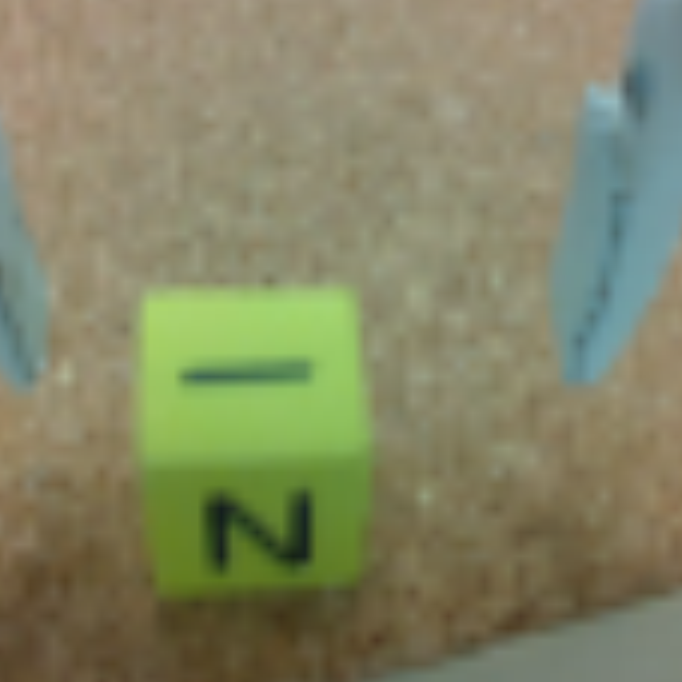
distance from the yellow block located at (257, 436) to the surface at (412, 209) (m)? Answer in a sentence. The segment joining the yellow block located at (257, 436) and the surface at (412, 209) has a length of 0.104 m.
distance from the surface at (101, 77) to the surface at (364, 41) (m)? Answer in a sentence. The segment joining the surface at (101, 77) and the surface at (364, 41) has a length of 0.066 m.
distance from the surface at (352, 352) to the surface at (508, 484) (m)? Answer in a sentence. The segment joining the surface at (352, 352) and the surface at (508, 484) has a length of 0.052 m.
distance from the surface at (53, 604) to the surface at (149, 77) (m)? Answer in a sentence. The segment joining the surface at (53, 604) and the surface at (149, 77) has a length of 0.141 m.
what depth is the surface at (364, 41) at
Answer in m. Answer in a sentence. The surface at (364, 41) appears at a camera distance of 0.314 m.
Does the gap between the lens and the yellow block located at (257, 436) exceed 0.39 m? No.
